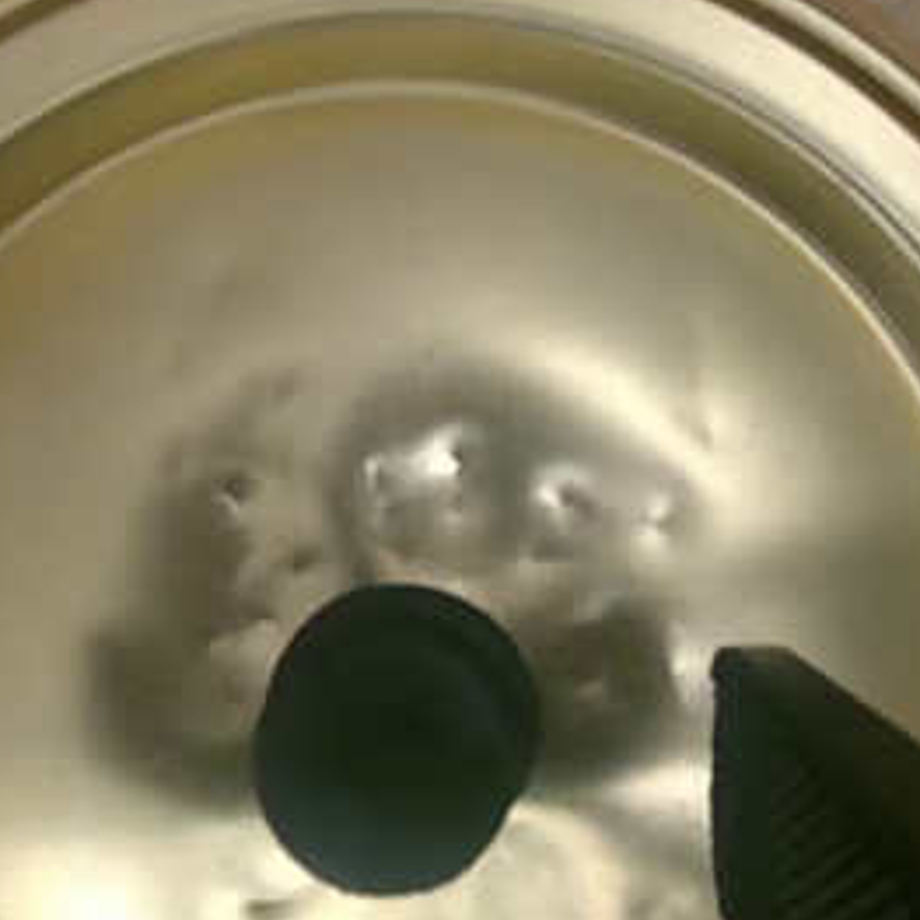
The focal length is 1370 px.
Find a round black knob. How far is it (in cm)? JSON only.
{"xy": [397, 739], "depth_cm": 12.8}
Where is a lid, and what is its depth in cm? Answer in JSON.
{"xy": [487, 257], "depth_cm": 14.6}
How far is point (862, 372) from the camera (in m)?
0.148
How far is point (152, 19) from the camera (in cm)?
14.1
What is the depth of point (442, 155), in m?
0.148
